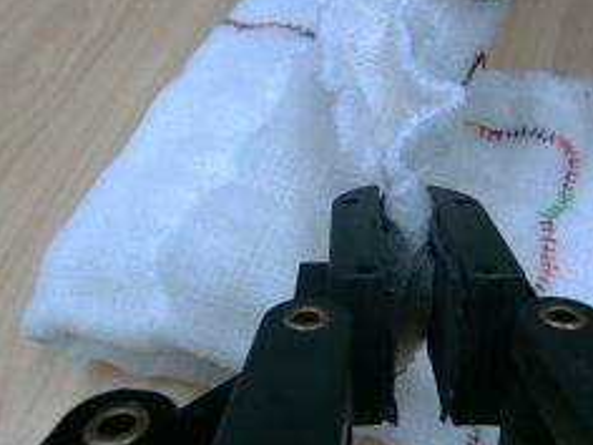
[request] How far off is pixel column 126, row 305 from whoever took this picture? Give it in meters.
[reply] 0.130 m.
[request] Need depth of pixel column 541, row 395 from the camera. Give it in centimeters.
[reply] 6.2 cm.
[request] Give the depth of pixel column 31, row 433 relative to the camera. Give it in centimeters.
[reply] 15.2 cm.
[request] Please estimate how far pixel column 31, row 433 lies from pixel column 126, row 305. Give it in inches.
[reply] 2.1 in.
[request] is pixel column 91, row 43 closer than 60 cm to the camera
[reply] Yes.
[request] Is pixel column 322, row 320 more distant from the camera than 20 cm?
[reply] No.
